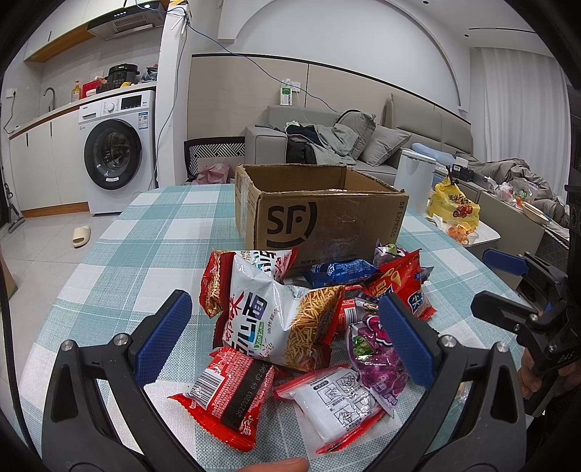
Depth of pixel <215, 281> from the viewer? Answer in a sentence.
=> From the lens, pixel <215, 281> is about 19.3cm away.
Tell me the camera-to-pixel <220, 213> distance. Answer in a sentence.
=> The range from the camera to pixel <220, 213> is 43.7cm.
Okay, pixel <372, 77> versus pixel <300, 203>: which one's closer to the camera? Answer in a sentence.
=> In the depth comparison of pixel <372, 77> and pixel <300, 203>, the closer one is pixel <300, 203>.
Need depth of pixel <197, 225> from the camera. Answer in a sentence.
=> The camera is separated from pixel <197, 225> by 38.8cm.
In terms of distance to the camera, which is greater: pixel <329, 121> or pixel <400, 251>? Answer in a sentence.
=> Measured from the camera, the farther of pixel <329, 121> and pixel <400, 251> is pixel <329, 121>.
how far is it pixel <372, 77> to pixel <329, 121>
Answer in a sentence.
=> The actual distance between pixel <372, 77> and pixel <329, 121> is close to 81.0cm.
